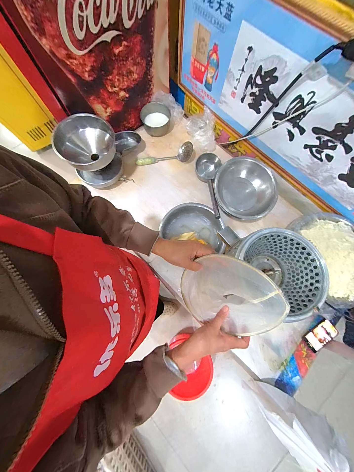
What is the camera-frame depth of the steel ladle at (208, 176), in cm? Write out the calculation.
Edges: (217, 156), (215, 218)
Real size across the view ≈ 33.7 cm
Size in the image = √((217 - 215)² + (218 - 156)²) = 62 px
Focal length ≈ 170 px
Distance = focal length × real size / size in the image = 170 × 33.7 / 62 = 92.4 cm
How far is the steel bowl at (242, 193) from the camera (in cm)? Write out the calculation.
Edges: (246, 157), (246, 221)
Real size across the view ≈ 32.3 cm
Size in the image = 221 - 157 = 64 px
Distance = focal length × real size / size in the image = 170 × 32.3 / 64 = 85.8 cm
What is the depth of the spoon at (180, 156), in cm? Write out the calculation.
Edges: (137, 165), (193, 145)
Real size across the view ≈ 34.0 cm
Size in the image = √((193 - 137)² + (165 - 145)²) = 59 px
Distance = focal length × real size / size in the image = 170 × 34.0 / 59 = 98.0 cm
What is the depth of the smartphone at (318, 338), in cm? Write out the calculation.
Edges: (307, 346), (333, 325)
Real size across the view ≈ 15.2 cm
Size in the image = √((333 - 307)² + (346 - 325)²) = 33 px
Distance = focal length × real size / size in the image = 170 × 15.2 / 33 = 78.3 cm
